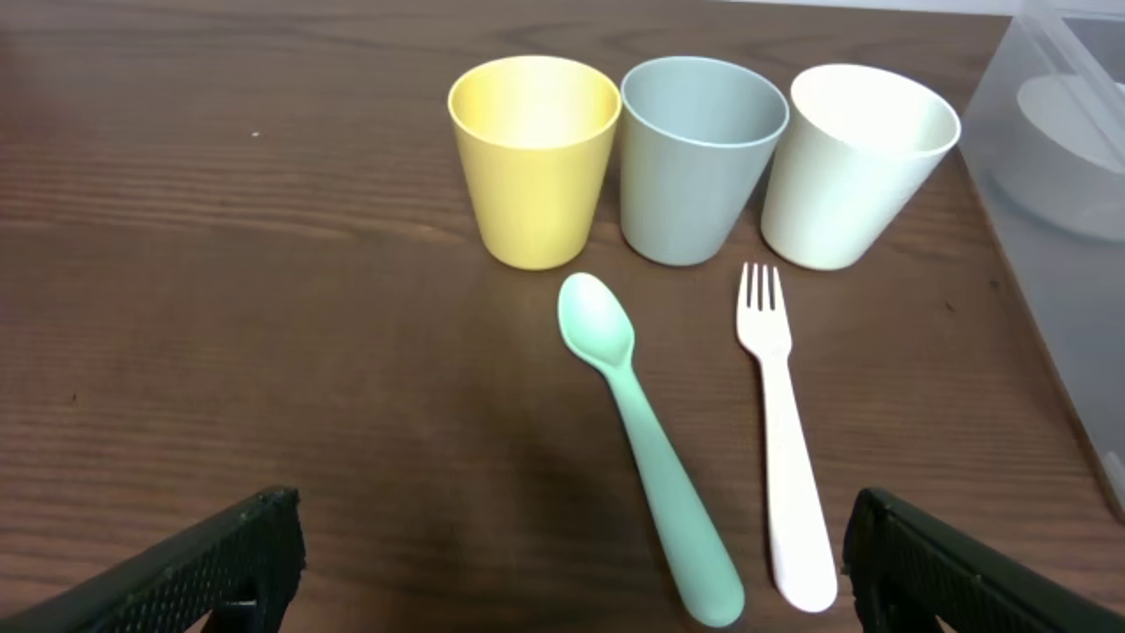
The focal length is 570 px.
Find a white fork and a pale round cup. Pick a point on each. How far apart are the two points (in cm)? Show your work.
White fork: at (802, 563), depth ≈ 20.2 cm
Pale round cup: at (865, 155), depth ≈ 24.1 cm
Gap across the image ≈ 16.2 cm
Depth gap = 24.1 - 20.2 = 3.9 cm
Straight-line distance = sqrt(gap across the image^2 + depth gap^2) = sqrt(16.2^2 + 3.9^2) = 16.7 cm
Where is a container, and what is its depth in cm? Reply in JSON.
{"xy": [1045, 115], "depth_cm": 28.1}
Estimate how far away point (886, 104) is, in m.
0.284
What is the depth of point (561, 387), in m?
0.253
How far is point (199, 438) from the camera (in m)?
0.228
